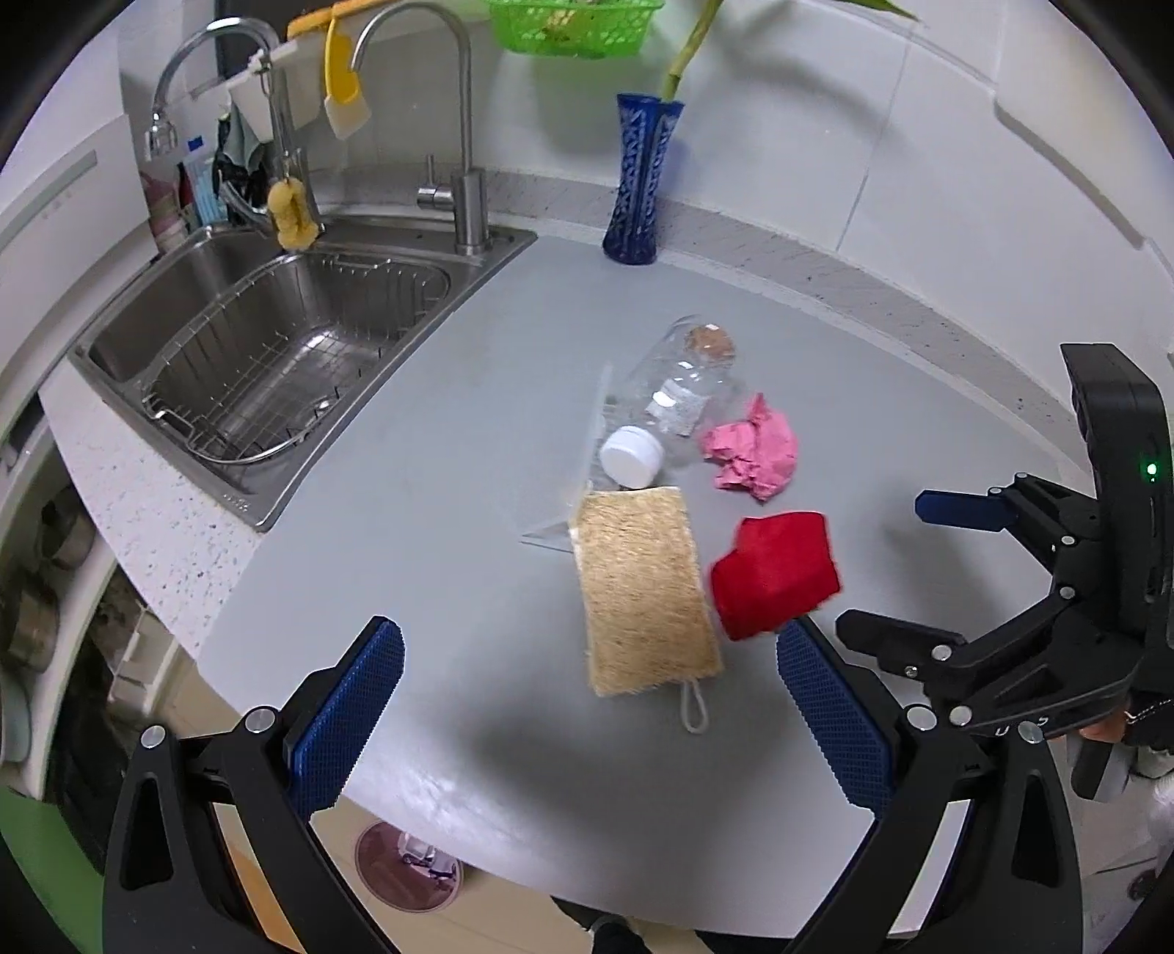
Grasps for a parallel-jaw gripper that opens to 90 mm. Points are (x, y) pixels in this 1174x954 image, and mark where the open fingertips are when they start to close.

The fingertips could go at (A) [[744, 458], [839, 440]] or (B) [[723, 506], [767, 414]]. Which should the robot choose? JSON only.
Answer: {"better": "B", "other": "finger_hits_object"}

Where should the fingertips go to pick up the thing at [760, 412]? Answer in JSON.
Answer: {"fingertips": [[692, 472], [801, 449]]}

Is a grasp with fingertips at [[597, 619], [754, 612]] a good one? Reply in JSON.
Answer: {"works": false, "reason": "finger_hits_object"}

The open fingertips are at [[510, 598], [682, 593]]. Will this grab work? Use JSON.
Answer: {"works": false, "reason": "finger_hits_object"}

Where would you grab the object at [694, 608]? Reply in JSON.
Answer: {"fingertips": [[559, 568], [700, 542]]}

